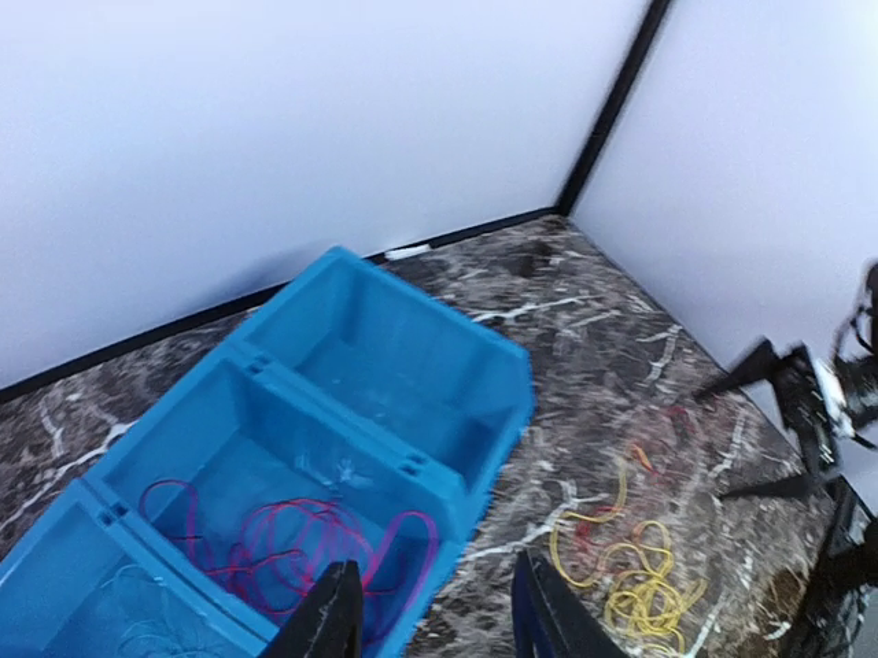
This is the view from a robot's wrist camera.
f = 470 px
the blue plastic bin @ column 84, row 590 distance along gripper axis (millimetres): 92
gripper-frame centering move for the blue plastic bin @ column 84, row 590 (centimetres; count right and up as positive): -27.1, -20.3
